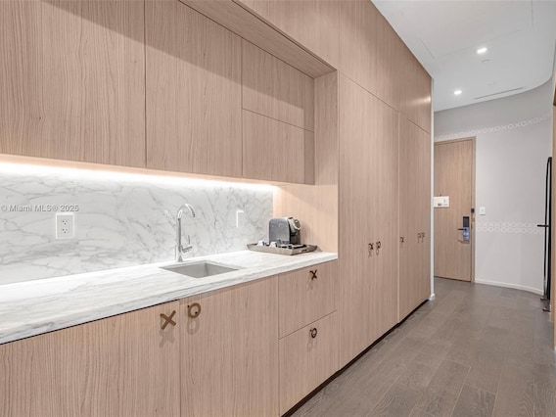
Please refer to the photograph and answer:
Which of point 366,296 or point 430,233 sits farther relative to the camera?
point 430,233

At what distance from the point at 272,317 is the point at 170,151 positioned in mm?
1033

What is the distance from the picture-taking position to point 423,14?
2.79m

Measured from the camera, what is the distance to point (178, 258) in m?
1.80

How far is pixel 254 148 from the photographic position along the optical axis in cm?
188

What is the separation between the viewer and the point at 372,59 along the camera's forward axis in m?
2.66

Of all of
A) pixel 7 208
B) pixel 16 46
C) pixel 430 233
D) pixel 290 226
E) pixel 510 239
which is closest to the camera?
pixel 16 46

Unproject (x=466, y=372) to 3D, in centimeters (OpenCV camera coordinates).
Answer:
(142, 124, 231)

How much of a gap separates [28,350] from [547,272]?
5418mm

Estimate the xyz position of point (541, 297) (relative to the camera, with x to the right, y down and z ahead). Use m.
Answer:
(3.66, 1.23, 4.30)

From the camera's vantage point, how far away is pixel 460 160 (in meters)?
5.17

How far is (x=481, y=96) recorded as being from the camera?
479cm

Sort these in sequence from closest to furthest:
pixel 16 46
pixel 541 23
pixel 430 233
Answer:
pixel 16 46
pixel 541 23
pixel 430 233

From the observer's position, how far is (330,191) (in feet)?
7.31

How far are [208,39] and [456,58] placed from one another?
3.30 meters

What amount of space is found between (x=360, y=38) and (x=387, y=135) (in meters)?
0.89

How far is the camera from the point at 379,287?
2.76 metres

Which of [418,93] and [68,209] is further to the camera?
[418,93]

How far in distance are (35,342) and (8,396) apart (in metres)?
0.15

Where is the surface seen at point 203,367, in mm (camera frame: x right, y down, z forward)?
(-332, 702, 1301)

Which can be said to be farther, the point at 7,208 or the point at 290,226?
the point at 290,226

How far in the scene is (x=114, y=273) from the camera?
1462mm

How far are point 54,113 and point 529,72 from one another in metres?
5.27
